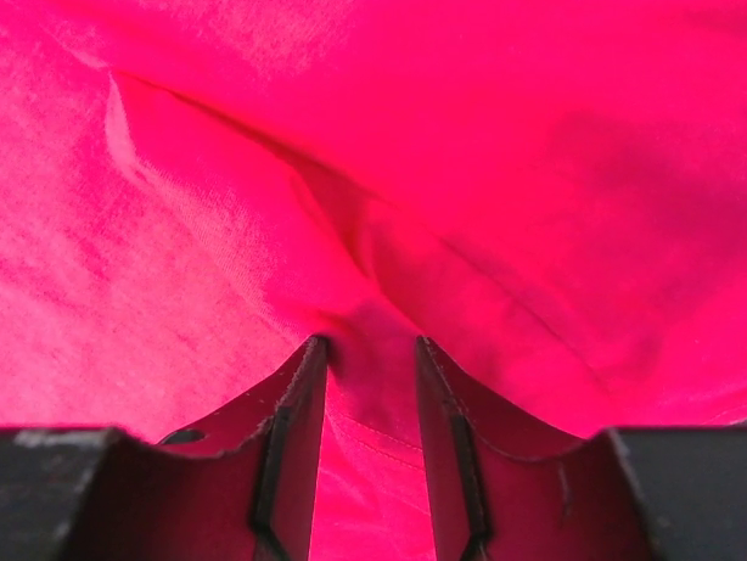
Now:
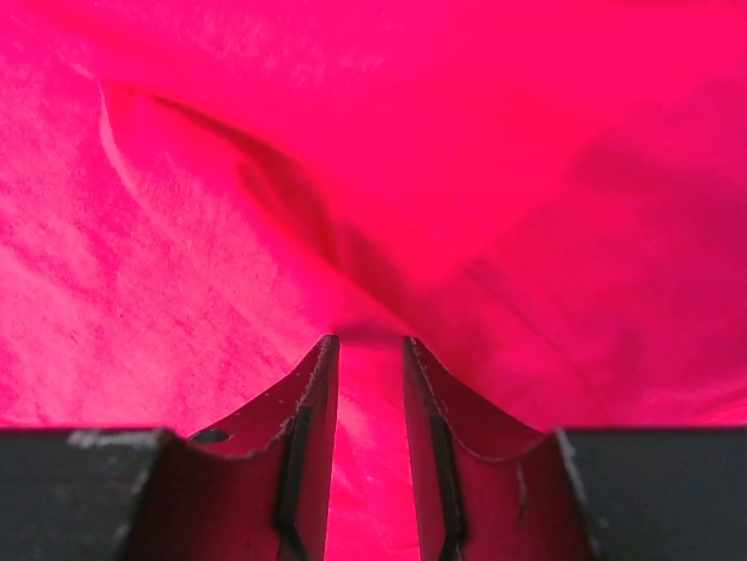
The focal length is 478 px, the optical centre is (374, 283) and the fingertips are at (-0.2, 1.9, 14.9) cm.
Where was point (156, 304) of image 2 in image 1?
[155, 318]
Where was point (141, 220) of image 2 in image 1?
[143, 228]
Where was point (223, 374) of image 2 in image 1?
[228, 390]
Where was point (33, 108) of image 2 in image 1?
[16, 102]
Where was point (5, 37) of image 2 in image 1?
out of view
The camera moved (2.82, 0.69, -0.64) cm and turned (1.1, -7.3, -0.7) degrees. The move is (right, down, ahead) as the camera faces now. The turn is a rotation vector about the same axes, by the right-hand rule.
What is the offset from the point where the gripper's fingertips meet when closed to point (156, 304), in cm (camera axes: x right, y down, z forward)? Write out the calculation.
In image 1: (155, 318)
Lens distortion: small
Corrected for the turn = (155, 318) rotated by (-1.1, 7.3, 0.7) degrees = (224, 323)
Parallax in x = 224 - 156 = 68 px
Pixels from centre = 224 - 374 = -150 px
Depth = (focal length * move right - pixels from centre * move ahead) / parallax = (478 * 2.82 - (-150) * (-0.64)) / 68 = (1347.96 - 96) / 68 = 1251.96 / 68 = 18.4 cm
Right of the camera = (x - centre x) * depth / focal length = (156 - 374) * 18.4 / 478 = -8.4 cm
Down from the camera = (y - centre y) * depth / focal length = (304 - 283) * 18.4 / 478 = 0.8 cm
Offset = (right, down, depth) - fingertips = (-8.4, 0.8, 18.4) - (-0.2, 1.9, 14.9) = (-8.2, -1.1, 3.5) cm
Between the fingers? no
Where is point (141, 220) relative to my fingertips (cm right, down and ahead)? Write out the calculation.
In image 1: (143, 228)
Lens distortion: small
Corrected for the turn = (143, 228) rotated by (-1.1, 7.3, 0.7) degrees = (215, 238)
Parallax in x = 215 - 141 = 74 px
Pixels from centre = 215 - 374 = -159 px
Depth = (focal length * move right - pixels from centre * move ahead) / parallax = (478 * 2.82 - (-159) * (-0.64)) / 74 = (1347.96 - 101.76) / 74 = 1246.2 / 74 = 16.8 cm
Right of the camera = (x - centre x) * depth / focal length = (141 - 374) * 16.8 / 478 = -8.2 cm
Down from the camera = (y - centre y) * depth / focal length = (220 - 283) * 16.8 / 478 = -2.2 cm
Offset = (right, down, depth) - fingertips = (-8.2, -2.2, 16.8) - (-0.2, 1.9, 14.9) = (-8.0, -4.1, 1.9) cm
Between the fingers? no
